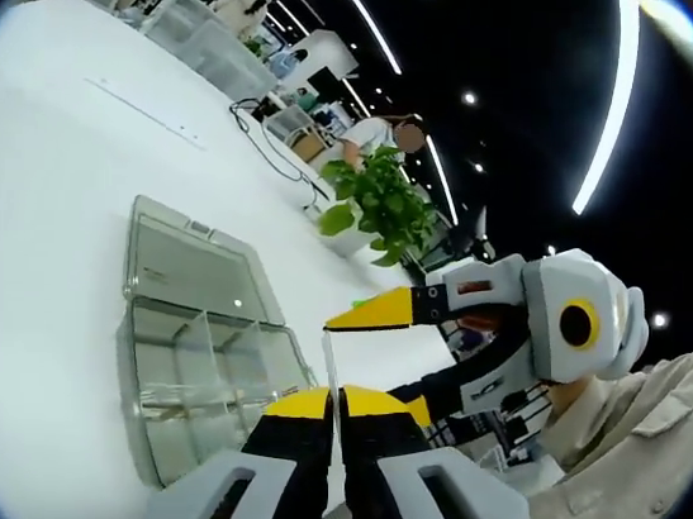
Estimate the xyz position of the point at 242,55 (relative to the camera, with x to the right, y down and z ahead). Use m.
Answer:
(-0.399, -0.823, 0.773)

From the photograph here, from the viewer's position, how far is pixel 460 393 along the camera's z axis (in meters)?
0.132

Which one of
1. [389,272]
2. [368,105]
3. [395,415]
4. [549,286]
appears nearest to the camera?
[395,415]

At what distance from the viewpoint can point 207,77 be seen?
0.752m

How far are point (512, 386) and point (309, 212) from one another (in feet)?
2.267

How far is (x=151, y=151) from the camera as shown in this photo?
0.912 feet

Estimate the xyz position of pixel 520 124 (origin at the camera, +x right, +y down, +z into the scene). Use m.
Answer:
(2.390, -1.862, 2.749)

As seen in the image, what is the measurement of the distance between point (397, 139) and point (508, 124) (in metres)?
2.744

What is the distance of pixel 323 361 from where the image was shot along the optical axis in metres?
0.354

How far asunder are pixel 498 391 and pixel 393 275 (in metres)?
1.291

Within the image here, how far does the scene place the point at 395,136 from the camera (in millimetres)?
1535

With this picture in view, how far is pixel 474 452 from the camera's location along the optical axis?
2049 millimetres

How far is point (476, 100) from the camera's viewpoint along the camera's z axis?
3.179 meters

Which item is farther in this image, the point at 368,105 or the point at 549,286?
the point at 368,105

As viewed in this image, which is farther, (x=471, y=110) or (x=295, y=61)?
(x=471, y=110)

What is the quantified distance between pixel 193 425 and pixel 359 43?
6.108 metres

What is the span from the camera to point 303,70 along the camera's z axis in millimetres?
4322
